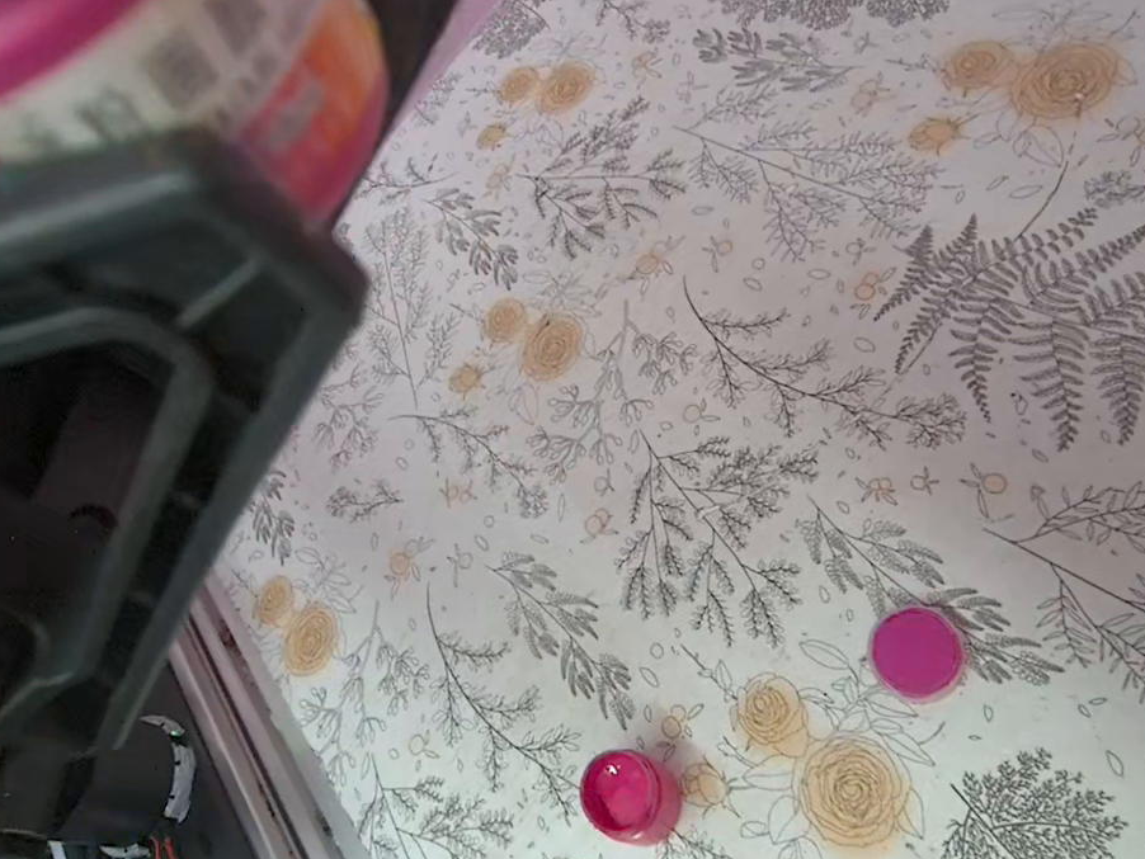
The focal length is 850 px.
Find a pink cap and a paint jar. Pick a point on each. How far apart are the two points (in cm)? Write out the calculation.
Pink cap: at (914, 650), depth ≈ 31.8 cm
Paint jar: at (626, 787), depth ≈ 33.2 cm
Offset across the image ≈ 11.8 cm
Depth offset = 33.2 - 31.8 = 1.4 cm
Total distance = √(offset across the image² + depth offset²) = √(11.8² + 1.4²) = 11.9 cm
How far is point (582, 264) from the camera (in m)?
0.479
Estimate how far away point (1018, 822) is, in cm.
29.4
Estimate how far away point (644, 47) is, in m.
0.521
